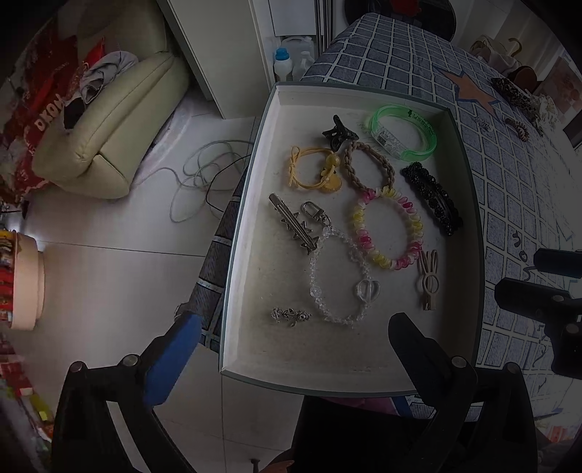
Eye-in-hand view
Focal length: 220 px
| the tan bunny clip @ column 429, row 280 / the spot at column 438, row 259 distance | 0.9 inches |
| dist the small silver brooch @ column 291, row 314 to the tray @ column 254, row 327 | 1.4 inches |
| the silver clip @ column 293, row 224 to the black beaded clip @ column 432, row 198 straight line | 5.5 inches |
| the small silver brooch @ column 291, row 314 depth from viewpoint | 7.2 inches |
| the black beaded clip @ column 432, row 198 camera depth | 7.3 inches |
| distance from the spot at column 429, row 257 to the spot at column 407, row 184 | 3.0 inches |
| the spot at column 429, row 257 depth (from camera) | 7.1 inches |
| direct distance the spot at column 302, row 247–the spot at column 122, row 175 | 34.0 inches |
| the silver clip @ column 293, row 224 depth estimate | 7.7 inches |
